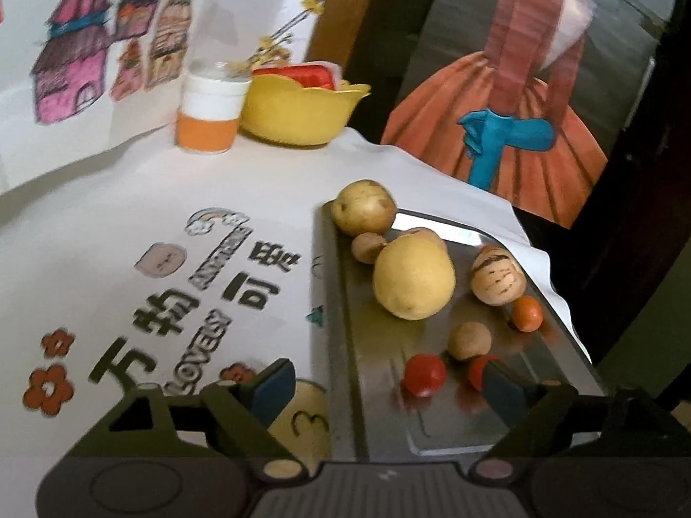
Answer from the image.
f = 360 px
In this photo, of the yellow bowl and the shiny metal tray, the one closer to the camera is the shiny metal tray.
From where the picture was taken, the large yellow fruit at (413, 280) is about 0.23 m away.
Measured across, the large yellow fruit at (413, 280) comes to 0.06 m.
